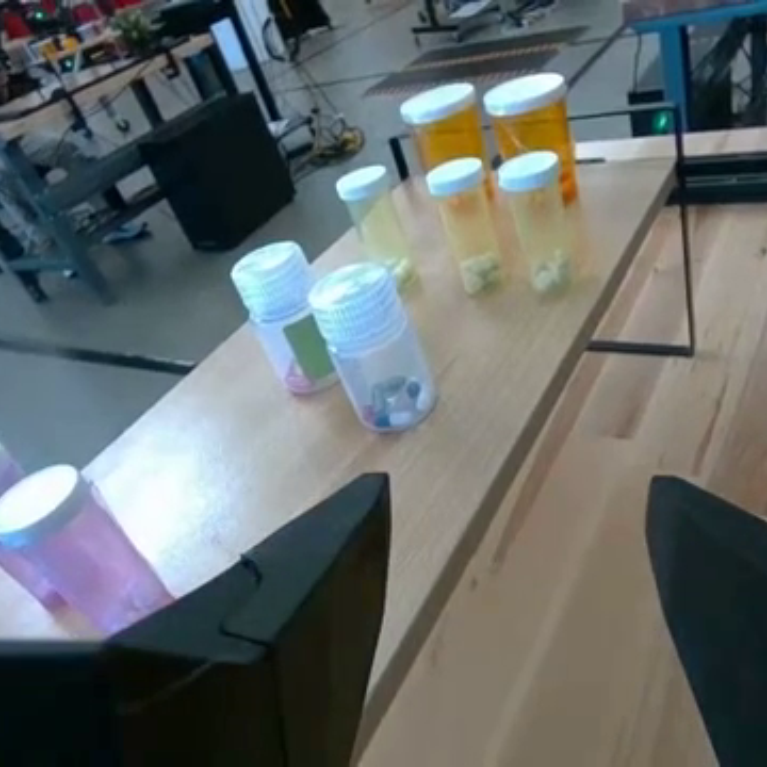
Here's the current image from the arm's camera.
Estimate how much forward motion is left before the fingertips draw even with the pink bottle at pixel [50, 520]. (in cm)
6.5 cm.
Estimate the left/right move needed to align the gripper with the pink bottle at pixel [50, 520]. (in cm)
12.4 cm left.
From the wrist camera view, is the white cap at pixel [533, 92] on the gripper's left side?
No.
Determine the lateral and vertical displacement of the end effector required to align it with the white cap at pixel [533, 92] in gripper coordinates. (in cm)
2.3 cm right, 7.9 cm up.
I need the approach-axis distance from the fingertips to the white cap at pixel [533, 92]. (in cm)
30.2 cm.
